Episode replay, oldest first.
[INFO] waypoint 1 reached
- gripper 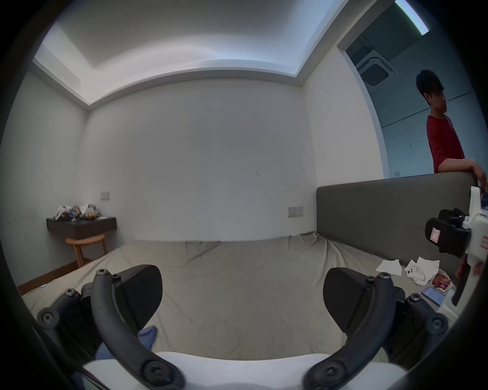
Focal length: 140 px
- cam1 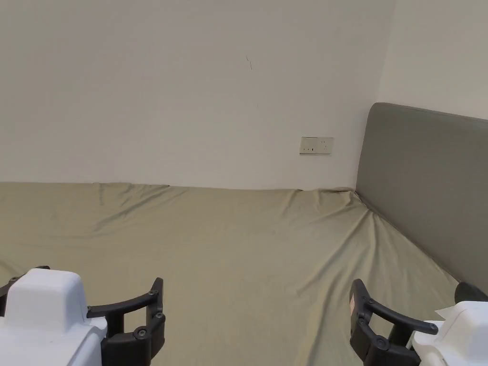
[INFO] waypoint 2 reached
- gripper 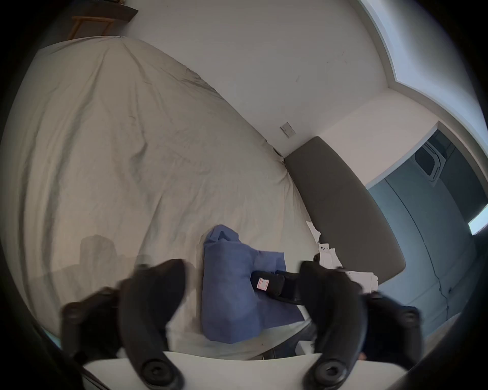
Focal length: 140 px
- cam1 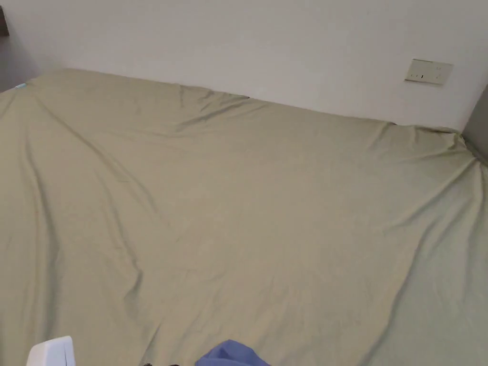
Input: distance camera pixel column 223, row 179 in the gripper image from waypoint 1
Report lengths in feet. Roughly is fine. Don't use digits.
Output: four feet
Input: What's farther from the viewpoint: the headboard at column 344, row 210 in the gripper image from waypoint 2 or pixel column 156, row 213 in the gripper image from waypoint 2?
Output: the headboard at column 344, row 210 in the gripper image from waypoint 2
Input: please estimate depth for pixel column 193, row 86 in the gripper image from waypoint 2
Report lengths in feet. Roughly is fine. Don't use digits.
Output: two feet
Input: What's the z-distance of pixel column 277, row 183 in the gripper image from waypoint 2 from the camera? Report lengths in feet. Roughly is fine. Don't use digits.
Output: three feet
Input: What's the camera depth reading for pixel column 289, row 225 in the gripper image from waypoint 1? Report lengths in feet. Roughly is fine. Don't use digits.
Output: five feet
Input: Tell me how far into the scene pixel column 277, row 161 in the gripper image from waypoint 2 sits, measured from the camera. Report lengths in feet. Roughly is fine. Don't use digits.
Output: four feet
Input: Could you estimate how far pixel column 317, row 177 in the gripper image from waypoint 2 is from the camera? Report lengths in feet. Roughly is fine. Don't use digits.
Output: four feet
